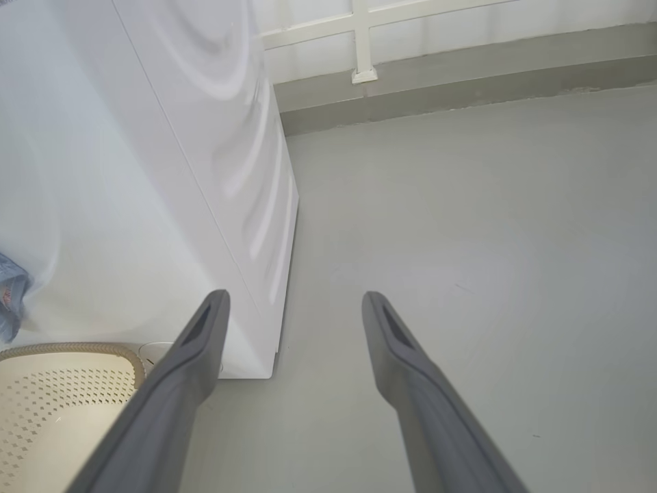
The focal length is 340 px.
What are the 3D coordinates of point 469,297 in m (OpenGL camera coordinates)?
(0.219, -0.081, -0.552)

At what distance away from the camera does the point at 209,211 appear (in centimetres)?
31.1

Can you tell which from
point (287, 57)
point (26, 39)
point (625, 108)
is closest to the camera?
point (26, 39)

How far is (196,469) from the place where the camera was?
1.298 feet

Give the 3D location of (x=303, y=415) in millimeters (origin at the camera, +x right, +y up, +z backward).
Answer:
(-34, -230, -439)

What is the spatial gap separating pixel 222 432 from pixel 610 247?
26.49 inches

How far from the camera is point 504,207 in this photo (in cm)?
69.9

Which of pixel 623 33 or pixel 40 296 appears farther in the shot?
pixel 623 33

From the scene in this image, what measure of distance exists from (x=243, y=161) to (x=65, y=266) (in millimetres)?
231

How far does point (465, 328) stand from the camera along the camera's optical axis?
51.4 centimetres

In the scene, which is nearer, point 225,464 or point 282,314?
point 225,464

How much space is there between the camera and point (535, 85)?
3.184 ft

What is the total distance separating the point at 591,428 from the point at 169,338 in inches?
19.94

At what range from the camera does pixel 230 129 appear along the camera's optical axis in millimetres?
386

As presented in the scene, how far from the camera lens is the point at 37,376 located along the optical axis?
420 millimetres

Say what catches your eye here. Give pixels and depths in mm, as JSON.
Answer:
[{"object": "washing machine", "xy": [135, 171], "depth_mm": 223}, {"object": "white rail", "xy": [361, 42], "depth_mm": 1021}]

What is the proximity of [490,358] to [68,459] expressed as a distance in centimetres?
62.5

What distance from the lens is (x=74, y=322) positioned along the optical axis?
361 mm
